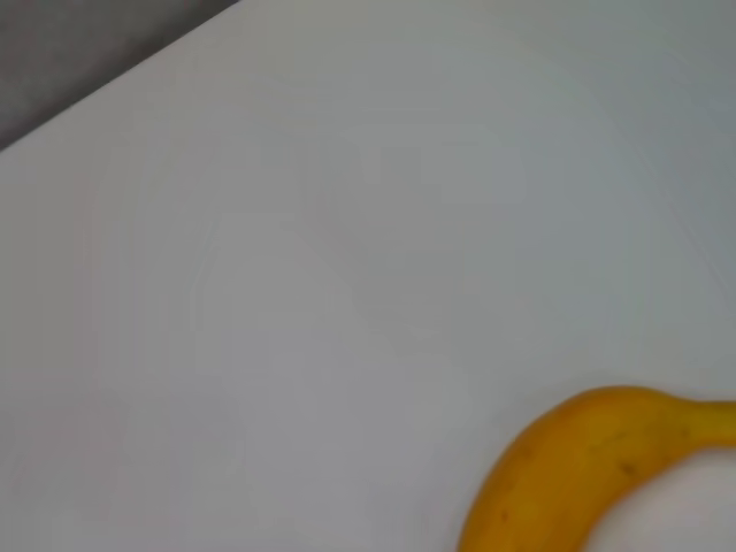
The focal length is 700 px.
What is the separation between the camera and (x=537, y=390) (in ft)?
0.929

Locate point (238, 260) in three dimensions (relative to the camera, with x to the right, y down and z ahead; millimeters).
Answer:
(-64, -10, 371)

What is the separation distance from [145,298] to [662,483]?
267 mm

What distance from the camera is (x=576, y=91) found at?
343mm

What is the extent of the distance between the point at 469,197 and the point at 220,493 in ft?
0.588

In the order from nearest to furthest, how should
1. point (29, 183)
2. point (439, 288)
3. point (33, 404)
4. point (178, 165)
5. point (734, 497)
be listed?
point (734, 497) < point (439, 288) < point (33, 404) < point (178, 165) < point (29, 183)

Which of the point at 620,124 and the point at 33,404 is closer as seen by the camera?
the point at 620,124

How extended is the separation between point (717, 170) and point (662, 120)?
3.6cm

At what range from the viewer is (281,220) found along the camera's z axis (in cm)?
37.3

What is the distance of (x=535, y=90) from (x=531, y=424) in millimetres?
172

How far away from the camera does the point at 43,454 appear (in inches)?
14.15

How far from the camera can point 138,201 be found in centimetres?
41.8

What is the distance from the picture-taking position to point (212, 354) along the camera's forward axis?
0.350 metres

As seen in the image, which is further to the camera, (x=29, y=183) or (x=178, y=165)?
(x=29, y=183)

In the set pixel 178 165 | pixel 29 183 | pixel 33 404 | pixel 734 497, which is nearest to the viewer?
pixel 734 497

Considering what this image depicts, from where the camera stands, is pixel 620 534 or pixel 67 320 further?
pixel 67 320

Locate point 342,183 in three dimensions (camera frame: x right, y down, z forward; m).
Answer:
(-0.010, -0.051, 0.369)

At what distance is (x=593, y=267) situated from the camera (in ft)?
0.981

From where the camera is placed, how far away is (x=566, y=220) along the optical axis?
314mm

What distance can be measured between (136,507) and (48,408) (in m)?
0.084

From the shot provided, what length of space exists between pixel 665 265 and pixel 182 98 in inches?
11.96

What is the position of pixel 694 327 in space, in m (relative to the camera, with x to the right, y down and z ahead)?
(0.129, 0.019, 0.273)

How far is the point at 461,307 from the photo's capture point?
0.313 m
